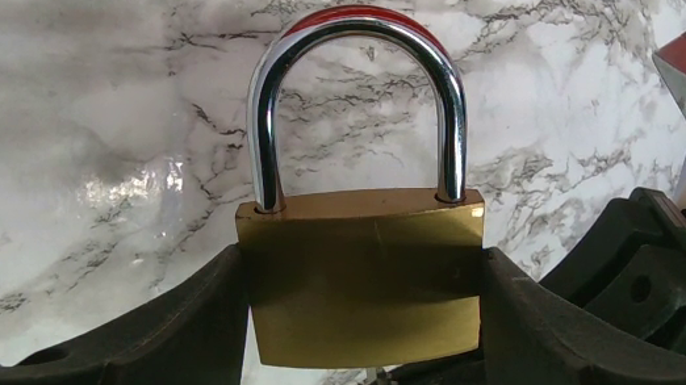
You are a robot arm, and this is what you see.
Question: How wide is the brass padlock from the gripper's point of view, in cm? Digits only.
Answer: 5.4

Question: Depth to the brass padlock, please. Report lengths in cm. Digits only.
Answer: 13.9

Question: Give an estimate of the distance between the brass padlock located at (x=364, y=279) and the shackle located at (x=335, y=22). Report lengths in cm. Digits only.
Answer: 6.6

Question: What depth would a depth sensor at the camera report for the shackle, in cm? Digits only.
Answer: 11.7

